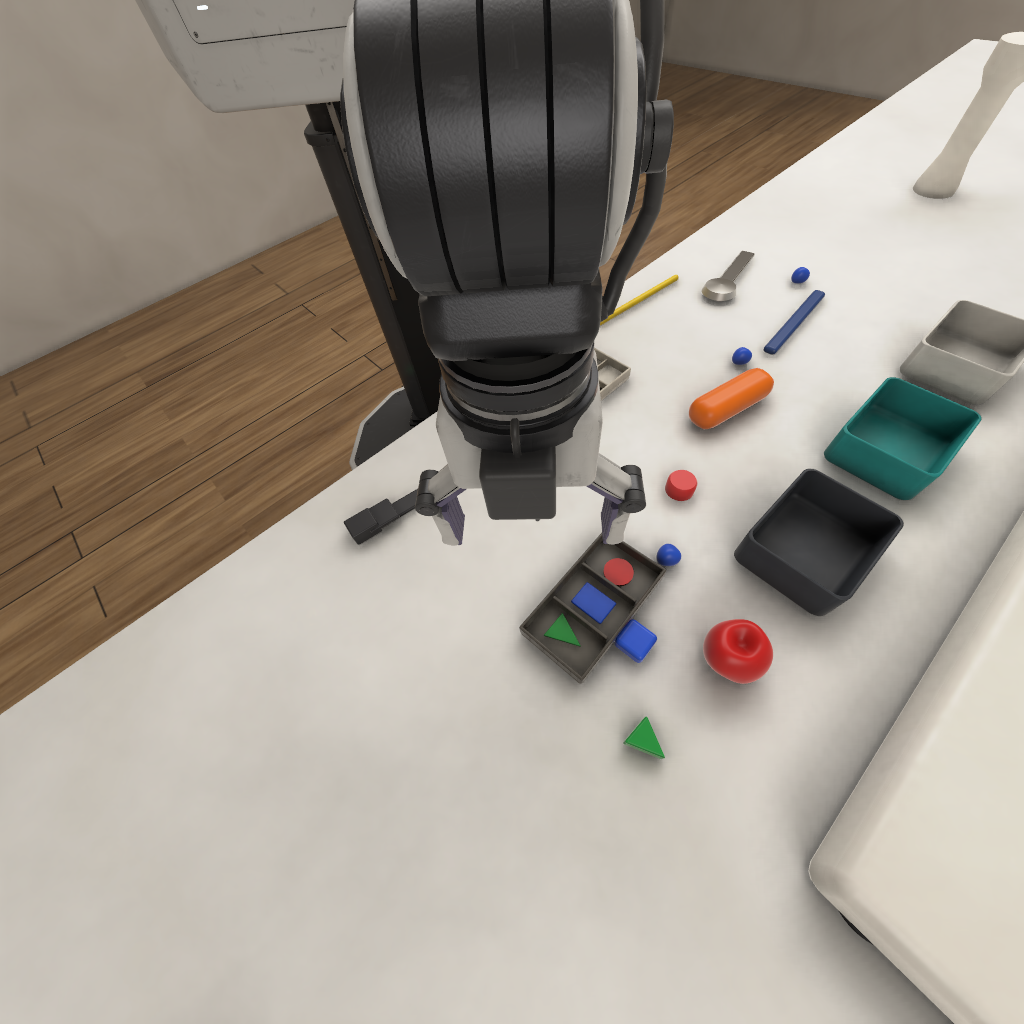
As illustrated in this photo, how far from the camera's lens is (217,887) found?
1.085ft

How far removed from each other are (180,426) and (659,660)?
2032 millimetres

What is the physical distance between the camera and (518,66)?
0.305 ft

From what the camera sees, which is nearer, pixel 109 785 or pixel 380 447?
pixel 109 785

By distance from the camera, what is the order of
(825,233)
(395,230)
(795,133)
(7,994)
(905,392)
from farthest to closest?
(795,133) → (825,233) → (905,392) → (7,994) → (395,230)

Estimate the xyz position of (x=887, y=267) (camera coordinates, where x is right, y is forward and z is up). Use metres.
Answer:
(0.551, 0.653, 0.359)

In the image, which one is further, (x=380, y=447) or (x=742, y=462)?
(x=380, y=447)

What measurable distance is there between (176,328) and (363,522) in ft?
7.74

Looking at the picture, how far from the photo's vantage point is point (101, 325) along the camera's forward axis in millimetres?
2169

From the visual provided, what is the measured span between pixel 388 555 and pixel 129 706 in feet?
0.87

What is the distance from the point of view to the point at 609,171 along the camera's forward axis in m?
0.10

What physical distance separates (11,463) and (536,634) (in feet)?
7.81

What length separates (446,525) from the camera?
0.28 m

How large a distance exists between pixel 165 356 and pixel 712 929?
2.60m

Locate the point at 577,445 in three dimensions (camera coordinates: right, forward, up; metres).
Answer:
(0.029, 0.194, 0.029)

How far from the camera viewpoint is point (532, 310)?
15.0cm

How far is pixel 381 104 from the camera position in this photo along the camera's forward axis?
0.10 metres

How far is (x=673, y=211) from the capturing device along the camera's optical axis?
2.30 meters

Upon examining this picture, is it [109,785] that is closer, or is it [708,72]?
[109,785]

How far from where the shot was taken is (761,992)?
0.28 m

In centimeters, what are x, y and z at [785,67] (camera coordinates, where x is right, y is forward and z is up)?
(185.8, 302.3, 301.9)

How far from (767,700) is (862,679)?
0.267 feet

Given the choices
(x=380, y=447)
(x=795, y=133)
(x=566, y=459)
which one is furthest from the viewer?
(x=795, y=133)
